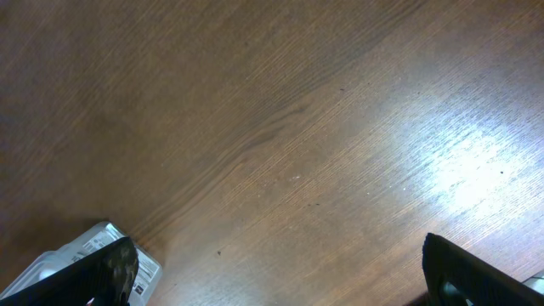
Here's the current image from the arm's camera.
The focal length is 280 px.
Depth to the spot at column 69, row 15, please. about 315 mm
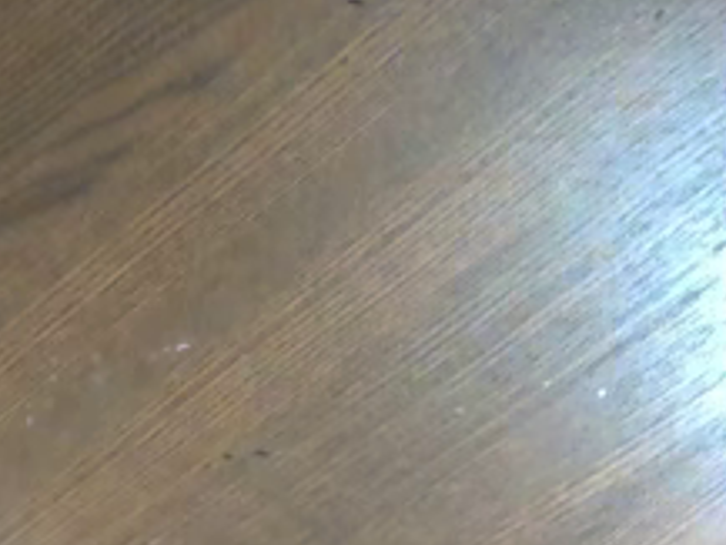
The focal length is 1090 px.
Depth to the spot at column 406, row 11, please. about 334 mm
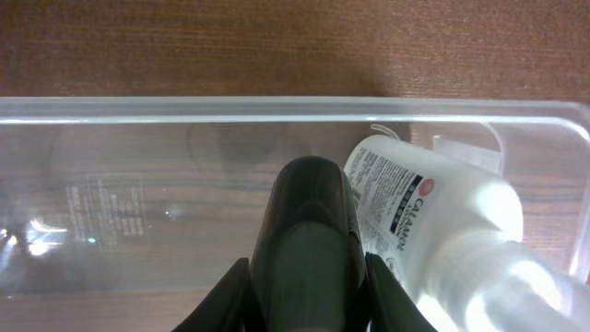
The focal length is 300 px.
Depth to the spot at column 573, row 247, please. about 216 mm
